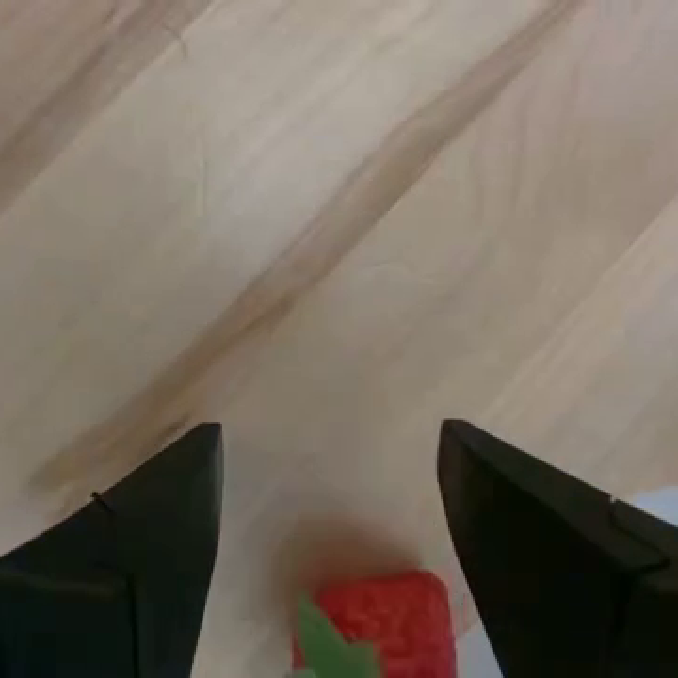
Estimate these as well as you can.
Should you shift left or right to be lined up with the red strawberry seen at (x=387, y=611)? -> Right.
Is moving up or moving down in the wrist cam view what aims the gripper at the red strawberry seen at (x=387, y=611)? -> Down.
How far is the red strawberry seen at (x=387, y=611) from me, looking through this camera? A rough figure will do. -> 5 in.
